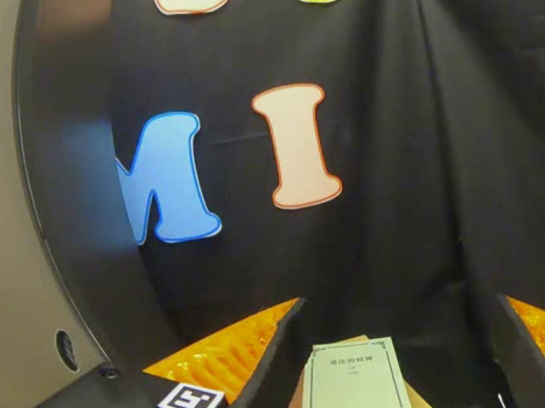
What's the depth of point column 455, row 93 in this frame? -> Looks like 73.0 centimeters.
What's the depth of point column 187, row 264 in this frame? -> Looks like 84.7 centimeters.
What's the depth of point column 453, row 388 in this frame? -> Looks like 87.3 centimeters.
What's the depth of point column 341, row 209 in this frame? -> Looks like 89.5 centimeters.
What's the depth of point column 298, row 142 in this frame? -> Looks like 85.9 centimeters.
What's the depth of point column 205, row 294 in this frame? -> Looks like 86.6 centimeters.
